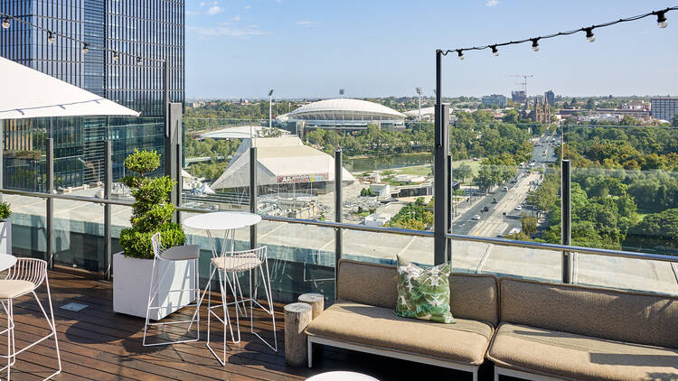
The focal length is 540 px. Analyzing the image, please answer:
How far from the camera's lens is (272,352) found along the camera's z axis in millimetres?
4383

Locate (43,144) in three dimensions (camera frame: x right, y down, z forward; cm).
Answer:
(-371, -59, 679)

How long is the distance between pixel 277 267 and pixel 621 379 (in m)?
3.36

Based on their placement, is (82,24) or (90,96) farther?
(82,24)

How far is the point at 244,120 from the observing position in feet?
19.3

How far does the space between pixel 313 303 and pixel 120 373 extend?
1.51 meters

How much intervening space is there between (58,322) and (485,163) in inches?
164

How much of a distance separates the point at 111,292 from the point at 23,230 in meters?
2.06

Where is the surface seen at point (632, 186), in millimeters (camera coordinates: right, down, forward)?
(2247, -31, 4137)

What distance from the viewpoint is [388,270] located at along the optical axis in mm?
4496

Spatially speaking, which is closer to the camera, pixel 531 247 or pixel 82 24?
pixel 531 247

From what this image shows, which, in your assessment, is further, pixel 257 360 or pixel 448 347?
pixel 257 360

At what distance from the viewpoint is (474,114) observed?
4.84 metres

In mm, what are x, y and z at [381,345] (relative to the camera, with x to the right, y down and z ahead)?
(289, 1066, 3715)

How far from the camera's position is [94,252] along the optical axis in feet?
21.7

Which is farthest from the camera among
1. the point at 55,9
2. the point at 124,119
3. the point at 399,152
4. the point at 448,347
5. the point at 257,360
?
the point at 55,9

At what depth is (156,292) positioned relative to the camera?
16.4ft

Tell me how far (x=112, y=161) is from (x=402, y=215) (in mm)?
3647

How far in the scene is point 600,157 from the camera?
427 centimetres

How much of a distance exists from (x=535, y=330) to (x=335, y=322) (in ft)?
4.68

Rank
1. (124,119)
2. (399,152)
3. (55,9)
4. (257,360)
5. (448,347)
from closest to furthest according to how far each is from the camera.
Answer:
(448,347) < (257,360) < (399,152) < (124,119) < (55,9)

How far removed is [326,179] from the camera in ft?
17.2

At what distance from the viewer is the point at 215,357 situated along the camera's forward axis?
4289 millimetres
